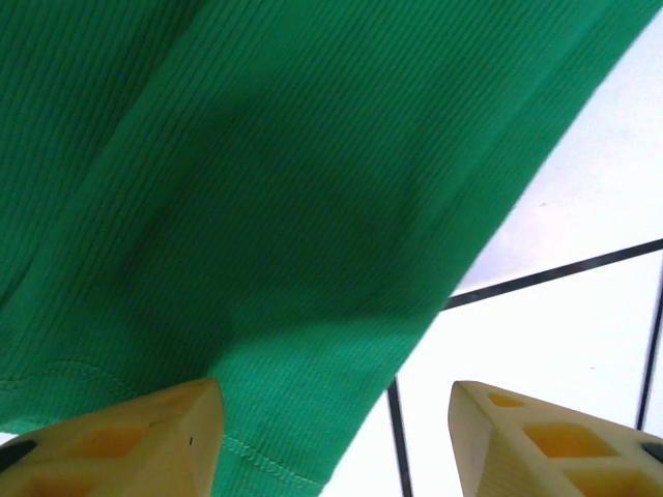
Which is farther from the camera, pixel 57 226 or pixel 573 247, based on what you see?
pixel 573 247

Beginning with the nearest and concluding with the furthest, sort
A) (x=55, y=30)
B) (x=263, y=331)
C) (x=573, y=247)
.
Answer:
(x=55, y=30) < (x=263, y=331) < (x=573, y=247)

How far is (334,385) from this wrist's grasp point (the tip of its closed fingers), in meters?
0.014

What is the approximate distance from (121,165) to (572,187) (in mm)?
116

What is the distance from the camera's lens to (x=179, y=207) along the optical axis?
0.086 metres

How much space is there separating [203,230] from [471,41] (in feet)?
0.236

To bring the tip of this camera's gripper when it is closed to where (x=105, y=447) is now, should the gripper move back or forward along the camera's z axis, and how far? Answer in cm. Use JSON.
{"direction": "back", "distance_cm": 2.2}

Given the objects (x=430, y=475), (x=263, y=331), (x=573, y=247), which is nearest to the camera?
(x=263, y=331)

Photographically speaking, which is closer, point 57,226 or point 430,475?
point 57,226

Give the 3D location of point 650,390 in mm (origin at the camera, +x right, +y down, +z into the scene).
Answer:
(124, 54, 157)

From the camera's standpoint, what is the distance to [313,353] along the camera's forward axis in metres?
0.104

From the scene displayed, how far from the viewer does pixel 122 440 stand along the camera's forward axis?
72mm

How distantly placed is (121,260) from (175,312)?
1.6cm

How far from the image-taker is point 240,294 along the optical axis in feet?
0.309

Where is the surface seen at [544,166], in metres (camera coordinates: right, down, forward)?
(0.059, -0.023, 0.111)

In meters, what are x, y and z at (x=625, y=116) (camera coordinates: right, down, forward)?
(0.081, -0.037, 0.111)

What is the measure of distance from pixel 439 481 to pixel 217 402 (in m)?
0.104

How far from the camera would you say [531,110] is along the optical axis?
0.325 feet

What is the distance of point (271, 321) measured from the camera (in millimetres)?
98

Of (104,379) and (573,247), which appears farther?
(573,247)

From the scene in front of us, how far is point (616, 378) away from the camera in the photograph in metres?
0.151

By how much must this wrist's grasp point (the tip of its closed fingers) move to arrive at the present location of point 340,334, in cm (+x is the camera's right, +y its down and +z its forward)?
(0.1, -1.3, 1.0)

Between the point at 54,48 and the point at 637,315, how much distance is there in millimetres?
182

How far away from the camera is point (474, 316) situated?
126 millimetres

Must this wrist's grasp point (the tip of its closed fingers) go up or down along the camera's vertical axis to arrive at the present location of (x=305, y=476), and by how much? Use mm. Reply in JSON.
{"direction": "down", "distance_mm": 28}

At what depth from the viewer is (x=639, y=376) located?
0.153 m

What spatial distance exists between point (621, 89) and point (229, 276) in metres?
0.112
